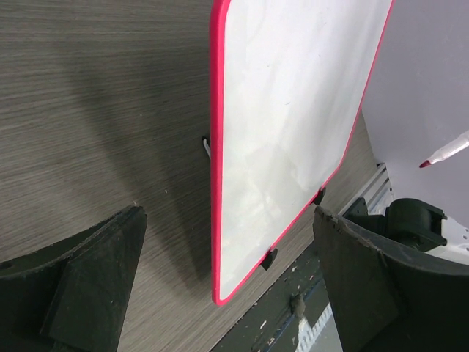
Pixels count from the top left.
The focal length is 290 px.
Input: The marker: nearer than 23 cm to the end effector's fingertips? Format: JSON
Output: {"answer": true}
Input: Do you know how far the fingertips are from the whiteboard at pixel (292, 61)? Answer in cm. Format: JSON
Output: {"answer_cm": 12.1}
